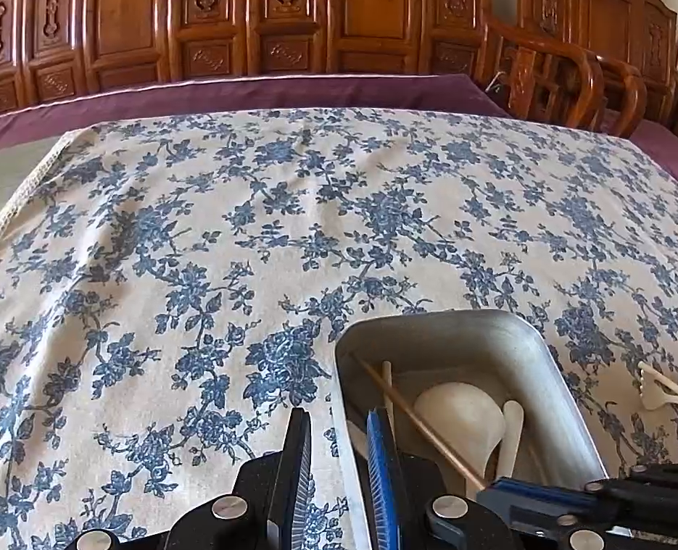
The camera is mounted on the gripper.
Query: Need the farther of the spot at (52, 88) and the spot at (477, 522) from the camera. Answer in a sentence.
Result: The spot at (52, 88) is the more distant one.
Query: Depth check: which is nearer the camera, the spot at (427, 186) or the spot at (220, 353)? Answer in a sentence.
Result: The spot at (220, 353) is in front.
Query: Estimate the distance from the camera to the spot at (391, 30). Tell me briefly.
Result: Looks like 1.131 metres.
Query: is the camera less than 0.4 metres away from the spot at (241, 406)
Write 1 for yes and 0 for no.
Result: 1
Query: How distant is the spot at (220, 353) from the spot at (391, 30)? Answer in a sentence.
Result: It's about 1.155 metres.
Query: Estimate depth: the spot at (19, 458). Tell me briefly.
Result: Maybe 0.206 metres.
